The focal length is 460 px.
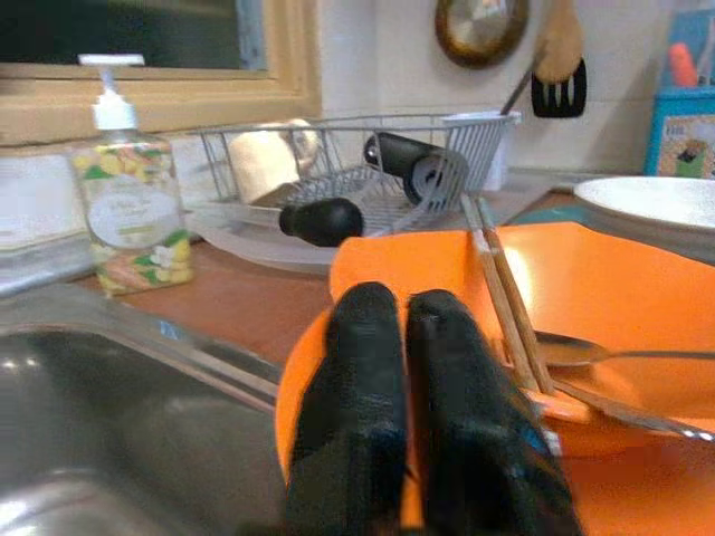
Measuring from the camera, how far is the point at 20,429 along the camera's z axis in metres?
0.322

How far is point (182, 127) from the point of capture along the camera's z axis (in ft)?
1.709

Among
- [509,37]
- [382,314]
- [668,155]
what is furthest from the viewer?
[509,37]

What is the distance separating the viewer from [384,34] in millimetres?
791

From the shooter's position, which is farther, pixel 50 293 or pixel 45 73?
pixel 45 73

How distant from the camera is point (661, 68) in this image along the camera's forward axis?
53.5 cm

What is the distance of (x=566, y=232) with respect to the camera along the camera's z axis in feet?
0.901

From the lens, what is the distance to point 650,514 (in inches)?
5.86

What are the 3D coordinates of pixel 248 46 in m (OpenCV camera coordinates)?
(-0.168, -0.334, 0.669)

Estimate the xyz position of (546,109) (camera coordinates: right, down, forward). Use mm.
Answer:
(284, -244, 683)

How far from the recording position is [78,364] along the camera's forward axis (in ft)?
1.019

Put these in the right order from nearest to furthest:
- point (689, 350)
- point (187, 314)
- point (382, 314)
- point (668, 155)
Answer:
point (382, 314) → point (689, 350) → point (187, 314) → point (668, 155)

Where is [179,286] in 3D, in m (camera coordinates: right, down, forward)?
(-0.155, 0.015, 0.383)

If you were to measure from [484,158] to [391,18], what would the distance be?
372 mm

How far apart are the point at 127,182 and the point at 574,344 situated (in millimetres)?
331

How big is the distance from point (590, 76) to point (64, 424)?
74.6 cm

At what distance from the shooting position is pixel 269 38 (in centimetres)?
67.7

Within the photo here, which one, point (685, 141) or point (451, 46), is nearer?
point (685, 141)

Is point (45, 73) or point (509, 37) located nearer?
point (45, 73)

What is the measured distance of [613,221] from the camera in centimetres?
29.5

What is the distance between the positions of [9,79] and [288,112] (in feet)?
1.108

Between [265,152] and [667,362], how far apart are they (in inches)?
15.74

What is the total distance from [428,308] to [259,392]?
6.72 inches
